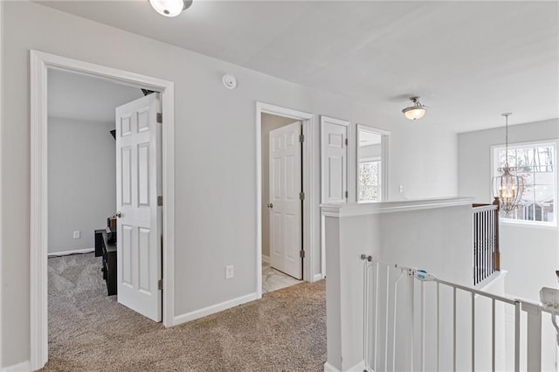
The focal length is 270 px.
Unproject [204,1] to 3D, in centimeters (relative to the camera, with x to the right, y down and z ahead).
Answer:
(-49, -121, 179)

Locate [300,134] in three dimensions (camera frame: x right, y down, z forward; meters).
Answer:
(0.26, -0.65, 3.45)

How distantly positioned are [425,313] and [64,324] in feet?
10.8

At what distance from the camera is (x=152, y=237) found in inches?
93.7

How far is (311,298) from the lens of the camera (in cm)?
290

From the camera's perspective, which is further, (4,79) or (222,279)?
(222,279)

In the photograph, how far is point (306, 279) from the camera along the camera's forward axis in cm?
341

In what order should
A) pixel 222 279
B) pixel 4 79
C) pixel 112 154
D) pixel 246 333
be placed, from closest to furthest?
pixel 4 79
pixel 246 333
pixel 222 279
pixel 112 154

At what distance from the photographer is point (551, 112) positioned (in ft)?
14.5

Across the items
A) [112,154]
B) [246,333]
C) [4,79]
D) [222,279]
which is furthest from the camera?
[112,154]

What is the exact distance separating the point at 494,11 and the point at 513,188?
15.2 ft

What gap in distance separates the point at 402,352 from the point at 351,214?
61.5 inches

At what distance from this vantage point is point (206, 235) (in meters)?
2.52

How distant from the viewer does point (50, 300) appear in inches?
111

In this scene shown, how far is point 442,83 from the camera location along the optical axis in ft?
10.7

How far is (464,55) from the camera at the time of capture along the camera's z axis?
2.54 m

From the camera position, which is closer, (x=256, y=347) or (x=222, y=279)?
(x=256, y=347)

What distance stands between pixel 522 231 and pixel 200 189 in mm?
5961

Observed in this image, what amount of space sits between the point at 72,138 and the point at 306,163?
15.0 ft

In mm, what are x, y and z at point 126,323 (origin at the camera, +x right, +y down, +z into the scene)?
(-1332, 1195, 2363)

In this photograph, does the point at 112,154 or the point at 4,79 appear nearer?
the point at 4,79

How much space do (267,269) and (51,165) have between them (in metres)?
4.36

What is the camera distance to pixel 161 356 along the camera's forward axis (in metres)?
1.91
